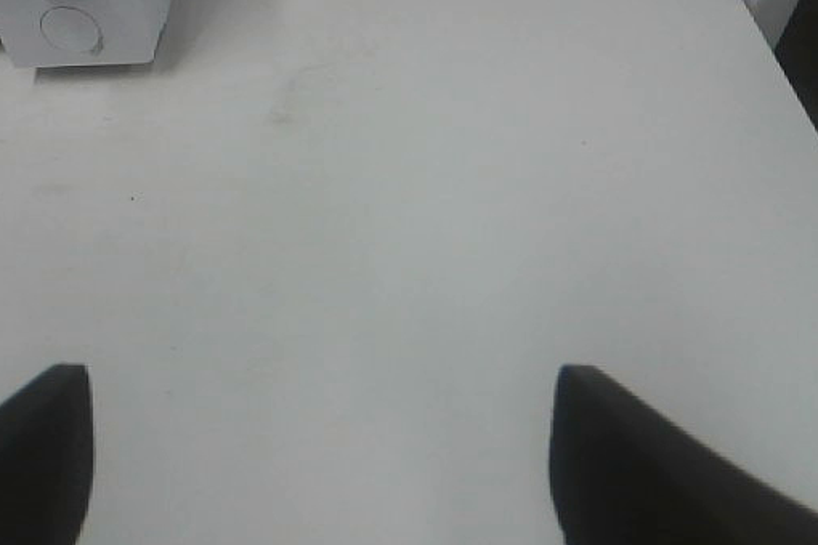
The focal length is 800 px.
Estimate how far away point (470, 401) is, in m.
0.371
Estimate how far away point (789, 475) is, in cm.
34.2
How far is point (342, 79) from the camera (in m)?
0.522
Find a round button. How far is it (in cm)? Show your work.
Pixel: (69, 26)
Edges: (40, 26), (100, 32)
Size in pixels = sqrt((100 - 40)^2 + (32 - 26)^2) = 60 px
Physical size ≈ 3.6 cm
Depth = focal length * physical size / size in pixels = 800 * 3.6 / 60 = 48.0 cm
